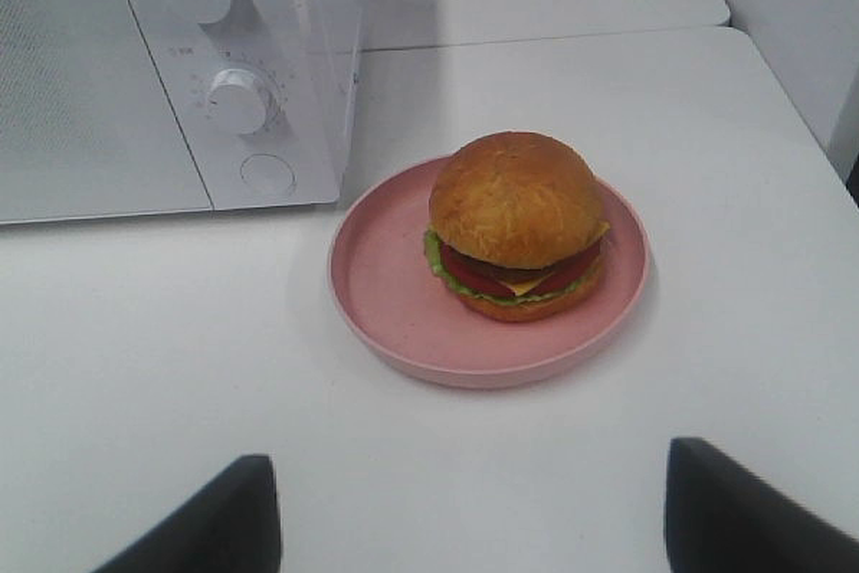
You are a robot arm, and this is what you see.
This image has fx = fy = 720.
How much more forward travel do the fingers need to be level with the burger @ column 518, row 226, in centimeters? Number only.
28.1
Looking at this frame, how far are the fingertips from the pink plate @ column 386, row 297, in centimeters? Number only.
35.7
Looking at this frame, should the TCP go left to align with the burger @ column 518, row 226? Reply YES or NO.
NO.
